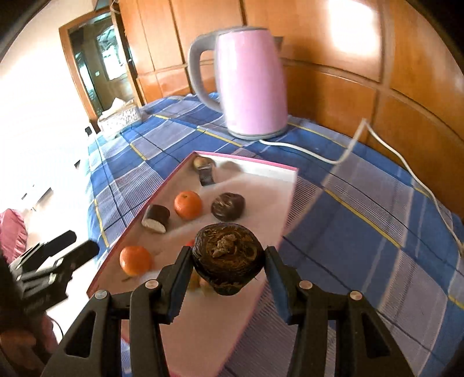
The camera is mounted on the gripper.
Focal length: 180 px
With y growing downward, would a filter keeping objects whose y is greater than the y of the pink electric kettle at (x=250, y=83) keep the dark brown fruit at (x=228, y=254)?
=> yes
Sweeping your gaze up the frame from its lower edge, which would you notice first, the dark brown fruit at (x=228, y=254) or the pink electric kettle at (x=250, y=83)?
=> the dark brown fruit
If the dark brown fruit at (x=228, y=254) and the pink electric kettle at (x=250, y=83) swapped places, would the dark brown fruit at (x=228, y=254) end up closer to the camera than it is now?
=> no
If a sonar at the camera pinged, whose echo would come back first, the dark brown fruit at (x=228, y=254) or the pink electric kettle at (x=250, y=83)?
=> the dark brown fruit
